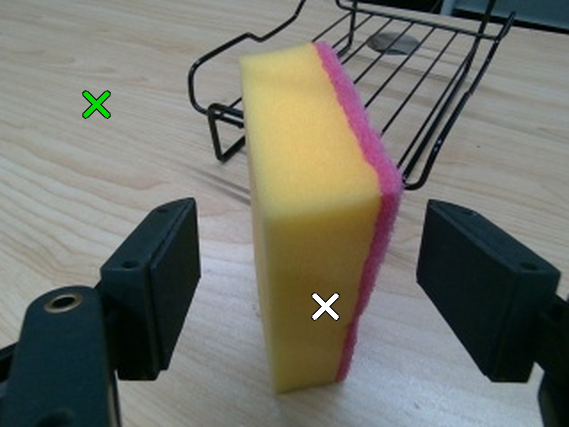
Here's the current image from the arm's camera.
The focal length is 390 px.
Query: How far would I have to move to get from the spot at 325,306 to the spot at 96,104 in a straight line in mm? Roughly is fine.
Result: 276 millimeters.
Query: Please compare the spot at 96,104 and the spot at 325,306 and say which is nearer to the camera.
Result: The spot at 325,306.
